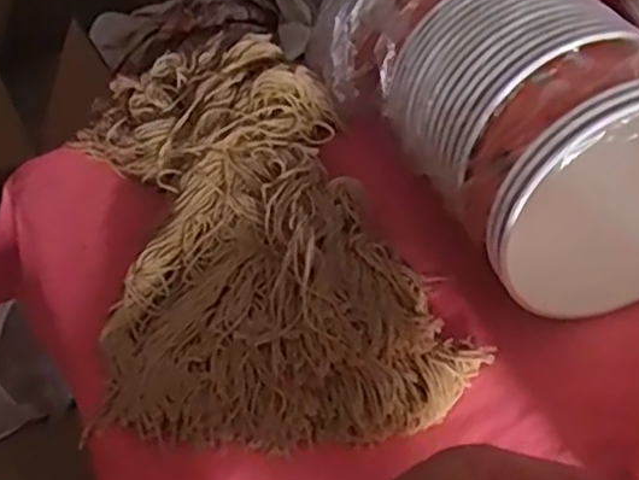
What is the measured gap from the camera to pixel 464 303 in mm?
514

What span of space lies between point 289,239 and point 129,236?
170 millimetres

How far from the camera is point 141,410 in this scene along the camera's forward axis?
462mm

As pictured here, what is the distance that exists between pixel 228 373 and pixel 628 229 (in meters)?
0.273

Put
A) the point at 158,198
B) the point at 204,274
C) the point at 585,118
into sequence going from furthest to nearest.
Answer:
the point at 158,198, the point at 204,274, the point at 585,118

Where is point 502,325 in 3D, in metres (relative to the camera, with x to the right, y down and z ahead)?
(0.121, 0.056, 0.502)

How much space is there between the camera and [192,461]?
0.449 m

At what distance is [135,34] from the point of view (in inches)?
48.33

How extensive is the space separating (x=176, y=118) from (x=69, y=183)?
0.358 ft

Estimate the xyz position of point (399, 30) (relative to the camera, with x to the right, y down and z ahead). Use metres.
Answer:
(0.058, -0.150, 0.536)

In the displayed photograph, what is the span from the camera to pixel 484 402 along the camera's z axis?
1.504 feet

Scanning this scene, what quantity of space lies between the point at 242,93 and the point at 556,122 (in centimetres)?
27.3

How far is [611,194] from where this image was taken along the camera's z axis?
0.488 m

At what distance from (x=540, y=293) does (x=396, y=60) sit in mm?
189

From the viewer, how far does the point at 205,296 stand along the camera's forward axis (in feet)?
1.613

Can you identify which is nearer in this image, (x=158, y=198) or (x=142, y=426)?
(x=142, y=426)

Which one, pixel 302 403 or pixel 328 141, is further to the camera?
pixel 328 141

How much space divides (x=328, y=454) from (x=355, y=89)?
0.289m

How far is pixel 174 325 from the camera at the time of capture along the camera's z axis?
0.484 m

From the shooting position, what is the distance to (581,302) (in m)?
0.502

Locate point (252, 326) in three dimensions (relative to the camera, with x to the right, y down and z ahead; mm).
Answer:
(-40, 52, 464)

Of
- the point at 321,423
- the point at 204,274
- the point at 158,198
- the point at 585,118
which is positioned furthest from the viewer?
the point at 158,198

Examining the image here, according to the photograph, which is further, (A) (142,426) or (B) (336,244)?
(B) (336,244)
